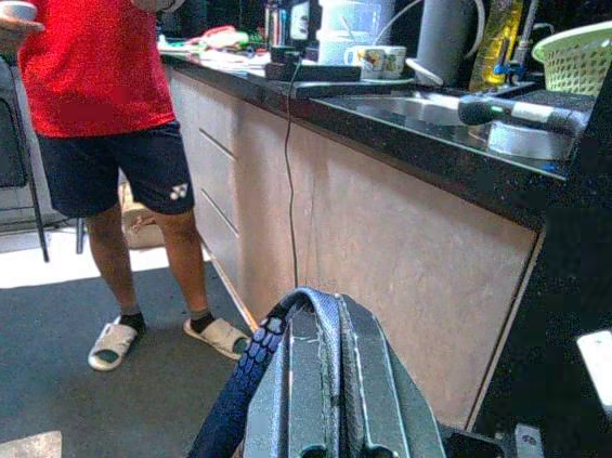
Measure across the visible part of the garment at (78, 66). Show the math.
Actual span ≈ 30.6 cm
Edges: (22, 77), (158, 52)
Span in the image = √((158 - 22)² + (77 - 52)²) = 138 px
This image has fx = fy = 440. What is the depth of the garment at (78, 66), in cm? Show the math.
Depth = focal length · actual span / span in the image = 440 · 30.6 / 138 = 97.6 cm
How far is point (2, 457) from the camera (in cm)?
97.9
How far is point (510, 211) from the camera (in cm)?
50.4
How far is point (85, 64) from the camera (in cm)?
95.2
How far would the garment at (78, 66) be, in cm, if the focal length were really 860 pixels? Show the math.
Depth = focal length · actual span / span in the image = 860 · 30.6 / 138 = 190.7 cm
